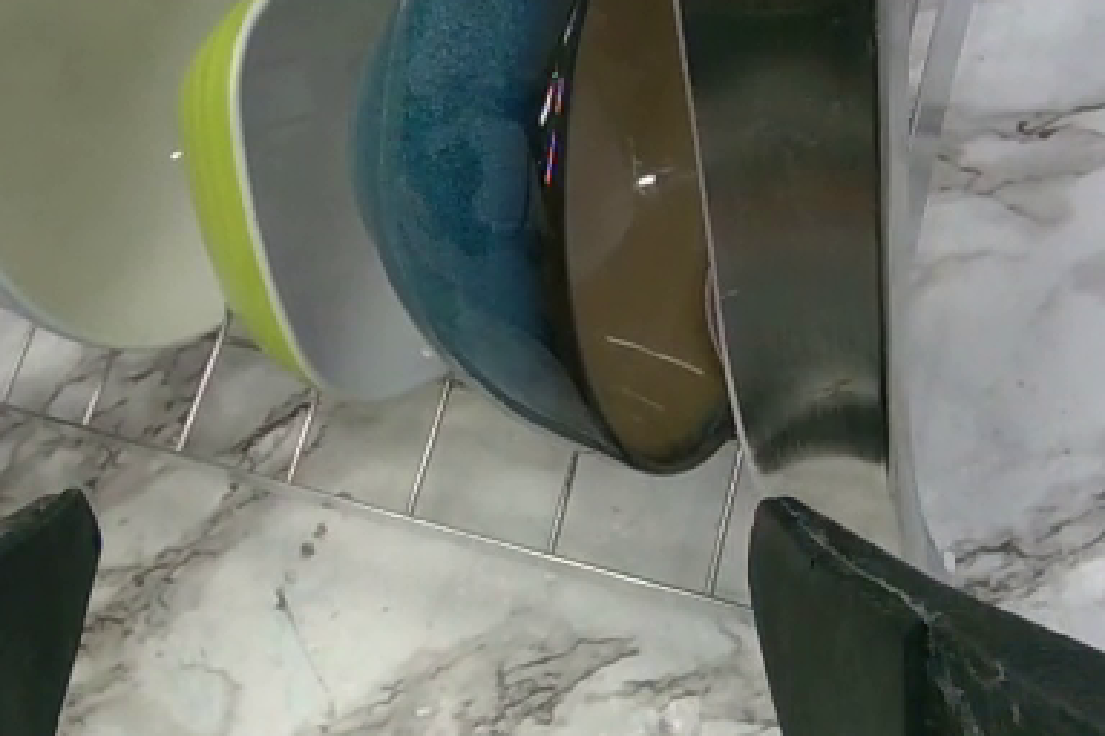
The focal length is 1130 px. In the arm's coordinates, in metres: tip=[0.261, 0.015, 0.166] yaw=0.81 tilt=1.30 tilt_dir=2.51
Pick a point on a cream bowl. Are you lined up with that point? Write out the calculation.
Cream bowl: pixel (56, 38)
Spot straight below the gripper: (714, 678)
Gap right in the image ≈ -0.117 m
Gap up in the image ≈ 0.147 m
Image right, in the arm's axes = (cos(yaw), sin(yaw)) = (cos(0.81), sin(0.81)) = (0.689, 0.724)
Image up, in the arm's axes = (-sin(yaw), cos(yaw)) = (-0.724, 0.689)
Move = gap right · image right + gap up · image up = -0.117 · (0.689, 0.724) + 0.147 · (-0.724, 0.689) = (-0.187, 0.017) m
New position = tip + move = (0.261, 0.015) + (-0.187, 0.017) = (0.074, 0.032) m
Length of the move = √((-0.187)² + 0.017²) = 0.188 m
Lined up (within 0.02 m)? 0.188 ≥ 0.02, so no
